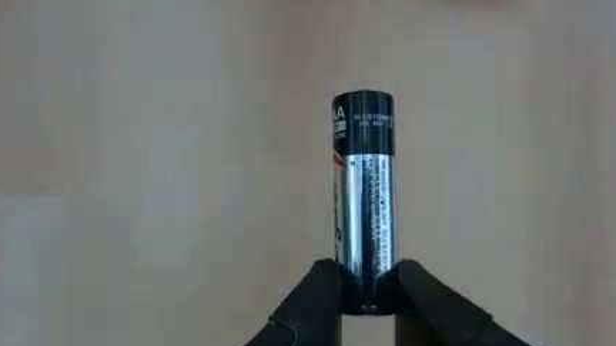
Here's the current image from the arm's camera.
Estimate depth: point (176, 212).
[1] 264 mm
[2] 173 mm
[2] 173 mm
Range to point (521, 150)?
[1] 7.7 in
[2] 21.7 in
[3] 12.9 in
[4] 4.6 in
[1] 7.7 in
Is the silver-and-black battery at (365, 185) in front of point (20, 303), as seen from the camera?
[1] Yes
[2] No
[1] Yes
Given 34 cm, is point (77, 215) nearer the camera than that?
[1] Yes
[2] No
[1] Yes
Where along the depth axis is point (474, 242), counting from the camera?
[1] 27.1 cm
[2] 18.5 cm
[2] 18.5 cm
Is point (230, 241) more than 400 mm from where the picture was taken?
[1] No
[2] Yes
[1] No
